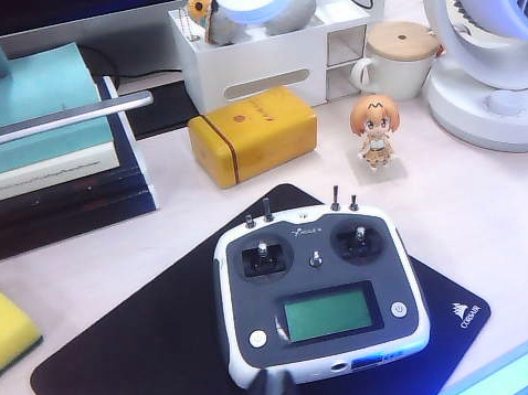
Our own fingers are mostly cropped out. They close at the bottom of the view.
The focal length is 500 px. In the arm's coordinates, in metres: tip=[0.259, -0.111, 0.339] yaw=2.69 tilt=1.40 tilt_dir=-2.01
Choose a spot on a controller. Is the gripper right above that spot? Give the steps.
Controller: pixel (319, 300)
Going straight down, the gripper lands: below the image
Offset right in the image ≈ -0.006 m
Offset up in the image ≈ 0.213 m
Image right, in the arm's axes = (cos(yaw), sin(yaw)) = (cos(2.69), sin(2.69)) = (-0.900, 0.436)
Image up, in the arm's axes = (-sin(yaw), cos(yaw)) = (-0.436, -0.900)
Move = offset right × image right + offset up × image up = -0.006 × (-0.900, 0.436) + 0.213 × (-0.436, -0.900) = (-0.087, -0.194) m
Target = tip + move = (0.259, -0.111) + (-0.087, -0.194) = (0.172, -0.305) m
Distance to move = √((-0.087)² + (-0.194)²) = 0.213 m
Lined up (within 0.02 m)? 0.213 ≥ 0.02, so no
